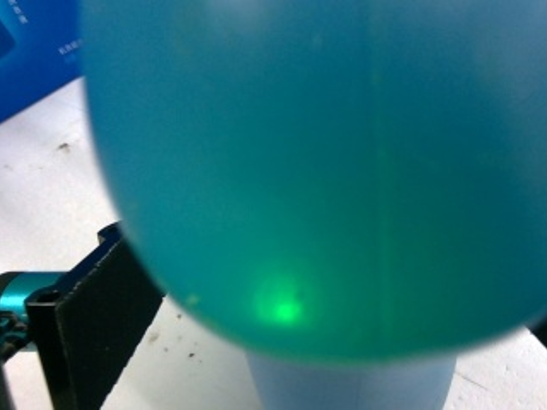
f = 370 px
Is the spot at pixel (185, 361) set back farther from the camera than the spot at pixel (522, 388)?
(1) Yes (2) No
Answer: 1
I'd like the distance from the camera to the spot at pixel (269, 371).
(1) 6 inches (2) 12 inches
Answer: 1
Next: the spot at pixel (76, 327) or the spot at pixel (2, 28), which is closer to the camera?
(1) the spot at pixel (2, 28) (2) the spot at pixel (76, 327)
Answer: 2
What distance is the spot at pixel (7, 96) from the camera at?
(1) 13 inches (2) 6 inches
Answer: 1
